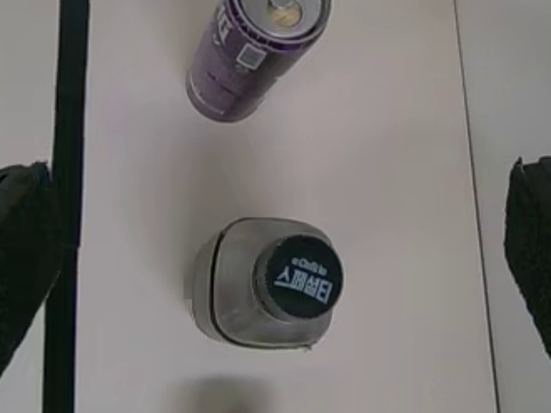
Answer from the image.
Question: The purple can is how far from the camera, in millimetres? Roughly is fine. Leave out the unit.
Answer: 347

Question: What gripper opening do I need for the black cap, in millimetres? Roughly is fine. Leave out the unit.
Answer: 40

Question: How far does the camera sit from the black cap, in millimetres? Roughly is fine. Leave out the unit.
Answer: 300

